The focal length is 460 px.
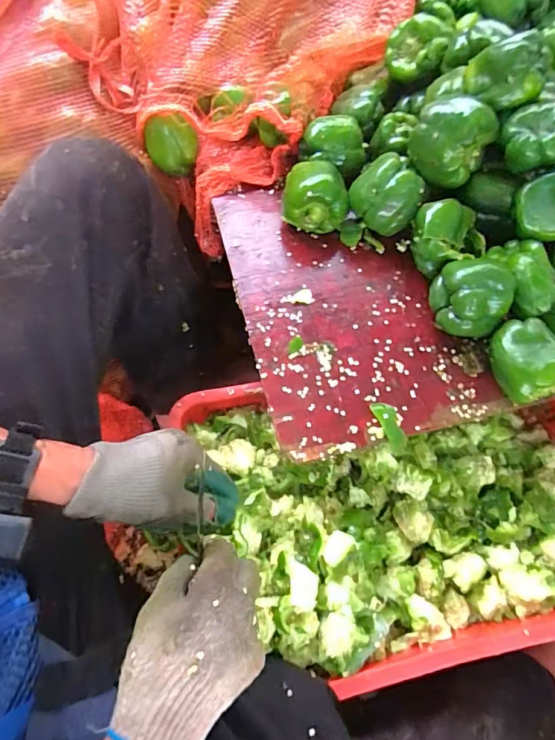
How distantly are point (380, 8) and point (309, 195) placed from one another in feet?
1.13

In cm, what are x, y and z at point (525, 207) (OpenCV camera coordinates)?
(27.7, -18.2, 51.1)

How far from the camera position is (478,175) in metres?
0.55

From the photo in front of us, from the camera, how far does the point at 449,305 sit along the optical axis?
513 mm

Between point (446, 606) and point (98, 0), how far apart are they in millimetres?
900

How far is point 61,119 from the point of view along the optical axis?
0.58m

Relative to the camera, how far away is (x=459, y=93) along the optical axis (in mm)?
518

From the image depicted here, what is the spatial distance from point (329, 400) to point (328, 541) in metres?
0.15

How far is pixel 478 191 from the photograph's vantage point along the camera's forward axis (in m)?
0.55

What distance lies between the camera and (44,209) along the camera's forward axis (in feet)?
1.41

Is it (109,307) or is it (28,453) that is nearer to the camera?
(28,453)

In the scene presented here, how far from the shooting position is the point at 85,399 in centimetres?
46.2

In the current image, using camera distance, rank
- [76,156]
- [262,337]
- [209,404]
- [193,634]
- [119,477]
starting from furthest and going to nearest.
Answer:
[209,404], [262,337], [76,156], [119,477], [193,634]

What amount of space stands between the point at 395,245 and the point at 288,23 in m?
0.35

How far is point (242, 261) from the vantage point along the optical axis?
567 millimetres

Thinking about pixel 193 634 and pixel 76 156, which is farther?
pixel 76 156

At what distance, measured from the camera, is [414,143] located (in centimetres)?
52.0

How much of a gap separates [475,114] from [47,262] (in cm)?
46.6

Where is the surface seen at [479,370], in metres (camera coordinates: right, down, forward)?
(0.227, 0.000, 0.512)

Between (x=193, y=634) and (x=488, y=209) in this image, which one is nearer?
(x=193, y=634)

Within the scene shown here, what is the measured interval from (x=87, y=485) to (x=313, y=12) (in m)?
0.69

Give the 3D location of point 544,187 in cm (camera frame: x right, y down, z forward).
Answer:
(28.8, -19.7, 49.2)

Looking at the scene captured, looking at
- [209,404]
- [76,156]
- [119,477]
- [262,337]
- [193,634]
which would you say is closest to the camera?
[193,634]
